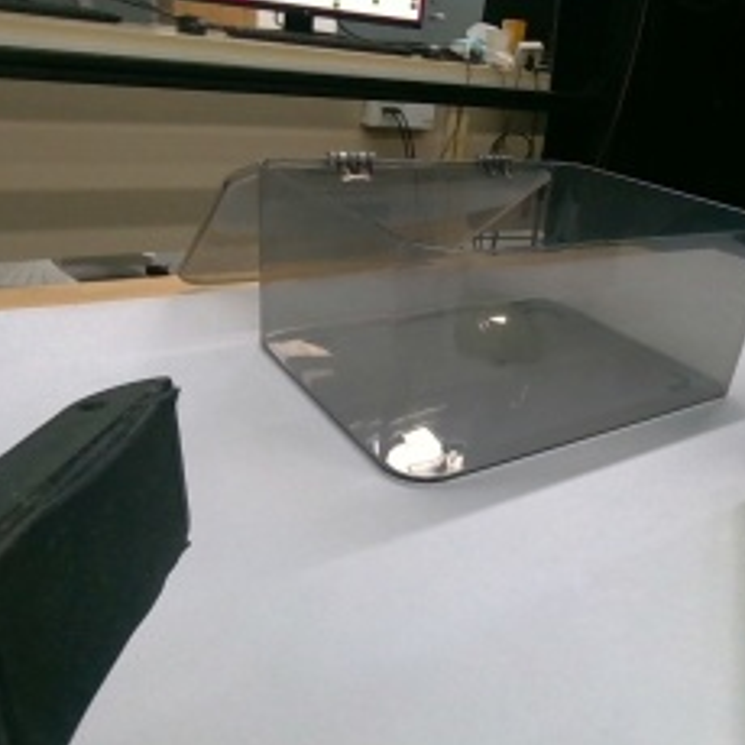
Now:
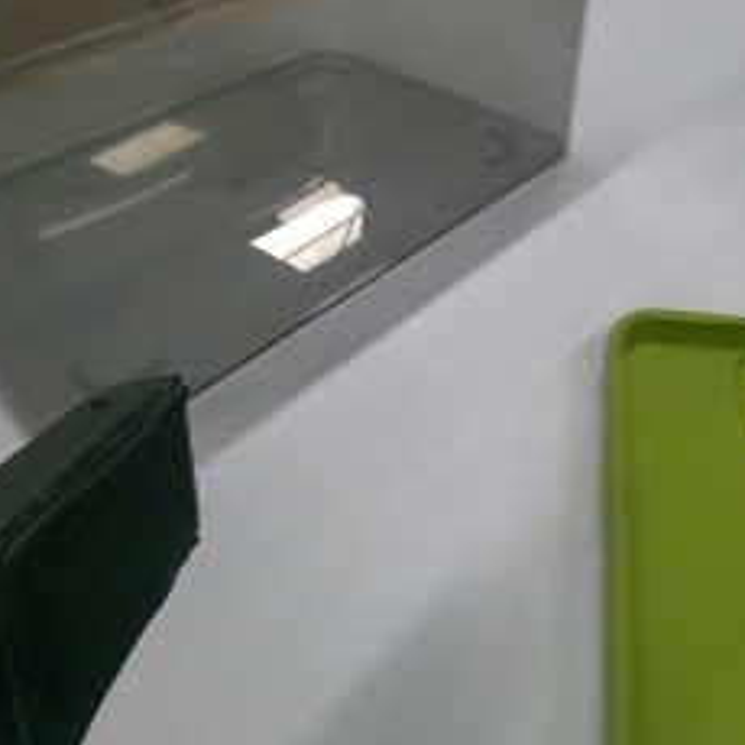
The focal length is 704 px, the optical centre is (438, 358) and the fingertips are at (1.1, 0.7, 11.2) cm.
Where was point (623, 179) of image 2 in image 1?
out of view
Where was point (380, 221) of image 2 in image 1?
[593, 405]
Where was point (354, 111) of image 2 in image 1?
[572, 339]
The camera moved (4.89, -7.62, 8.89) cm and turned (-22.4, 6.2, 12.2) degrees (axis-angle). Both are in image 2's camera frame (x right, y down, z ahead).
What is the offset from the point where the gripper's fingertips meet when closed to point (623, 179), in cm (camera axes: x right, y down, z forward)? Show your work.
In image 1: out of view, so can't triangulate
Depth ≈ 27.5 cm
Right of the camera = (x - centre x) · depth / focal length = (623 - 438) · 27.5 / 704 = 7.2 cm
Down from the camera = (y - centre y) · depth / focal length = (179 - 358) · 27.5 / 704 = -7.0 cm
From the fingertips = (right, down, depth) - fingertips = (7.2, -7.0, 27.5) - (1.1, 0.7, 11.2) = (6.1, -7.7, 16.3) cm
Would the fingertips close on that exact spot? no
